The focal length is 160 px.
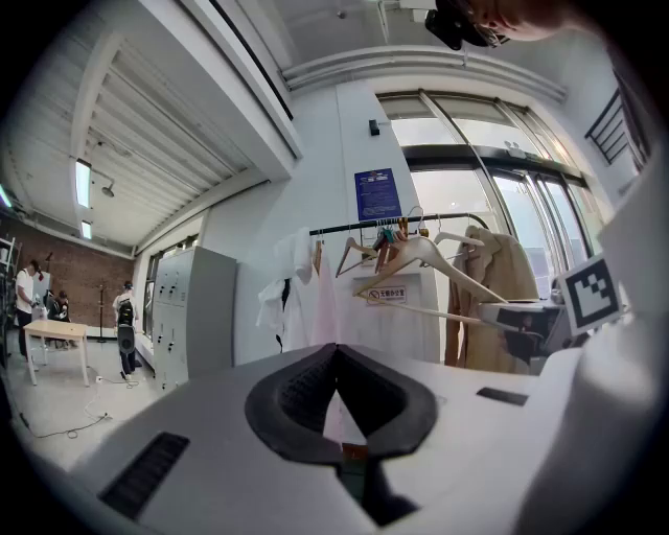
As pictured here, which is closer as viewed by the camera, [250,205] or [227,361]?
[227,361]

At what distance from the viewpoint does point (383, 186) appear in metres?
1.075

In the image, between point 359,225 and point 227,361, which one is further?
point 227,361

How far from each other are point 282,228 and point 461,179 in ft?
6.480

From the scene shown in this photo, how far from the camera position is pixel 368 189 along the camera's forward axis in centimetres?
110.1

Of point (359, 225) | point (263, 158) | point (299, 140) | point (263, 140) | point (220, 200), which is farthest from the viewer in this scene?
point (220, 200)

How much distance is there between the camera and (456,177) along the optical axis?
1.381 metres

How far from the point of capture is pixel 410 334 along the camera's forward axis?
2.754ft

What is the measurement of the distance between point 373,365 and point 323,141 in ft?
6.335

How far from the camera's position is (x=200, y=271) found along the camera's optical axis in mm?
925

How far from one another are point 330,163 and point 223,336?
1.745m

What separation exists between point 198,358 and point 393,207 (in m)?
1.724

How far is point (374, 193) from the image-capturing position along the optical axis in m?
1.078

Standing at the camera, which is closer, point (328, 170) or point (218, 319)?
point (218, 319)

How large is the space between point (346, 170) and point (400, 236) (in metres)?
0.945

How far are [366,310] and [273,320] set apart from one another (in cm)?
55.0

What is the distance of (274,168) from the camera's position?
49.97 inches

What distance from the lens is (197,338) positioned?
82.8cm

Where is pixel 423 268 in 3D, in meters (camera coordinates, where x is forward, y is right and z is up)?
(0.890, 0.543, -0.009)

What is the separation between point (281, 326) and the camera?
685 mm

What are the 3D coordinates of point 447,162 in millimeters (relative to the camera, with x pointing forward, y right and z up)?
(1358, 1269, 1174)

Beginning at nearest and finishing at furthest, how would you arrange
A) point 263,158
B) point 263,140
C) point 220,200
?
point 263,140
point 263,158
point 220,200

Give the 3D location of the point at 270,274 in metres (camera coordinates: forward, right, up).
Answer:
(1.188, -0.508, -0.060)
